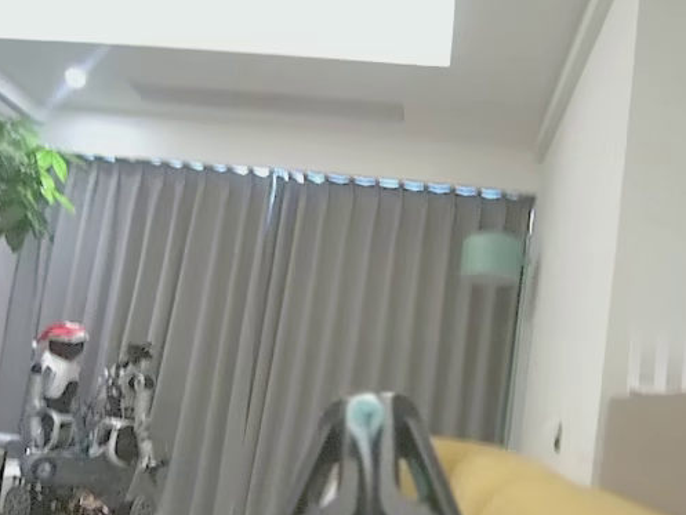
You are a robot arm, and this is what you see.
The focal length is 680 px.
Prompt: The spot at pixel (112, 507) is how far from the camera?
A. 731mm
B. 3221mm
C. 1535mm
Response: B

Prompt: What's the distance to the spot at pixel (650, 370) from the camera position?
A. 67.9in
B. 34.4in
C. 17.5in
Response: A

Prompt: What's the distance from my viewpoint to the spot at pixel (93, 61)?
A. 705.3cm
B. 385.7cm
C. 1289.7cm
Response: B

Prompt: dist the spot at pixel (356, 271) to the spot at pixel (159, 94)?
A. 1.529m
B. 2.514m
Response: A

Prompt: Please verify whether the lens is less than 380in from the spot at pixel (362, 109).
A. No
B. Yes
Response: B

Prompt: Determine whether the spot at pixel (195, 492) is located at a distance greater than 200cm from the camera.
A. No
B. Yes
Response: B

